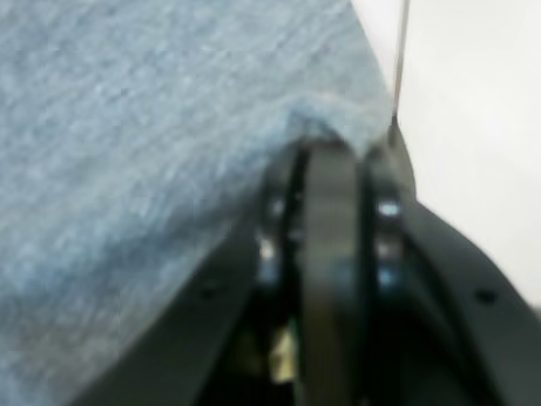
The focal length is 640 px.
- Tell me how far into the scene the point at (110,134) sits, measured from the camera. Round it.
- In this image, the depth of the point at (110,134) is roughly 15 cm.
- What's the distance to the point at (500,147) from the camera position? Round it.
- From where the picture was taken, the point at (500,147) is about 14 cm away.
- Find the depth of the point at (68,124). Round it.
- The point at (68,124) has a depth from the camera of 16 cm.
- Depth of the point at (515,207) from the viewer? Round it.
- Measured from the camera, the point at (515,207) is 14 cm away.
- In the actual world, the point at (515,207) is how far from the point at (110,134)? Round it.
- The Euclidean distance from the point at (515,207) to the point at (110,134) measures 9 cm.
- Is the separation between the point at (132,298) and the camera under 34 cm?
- Yes.
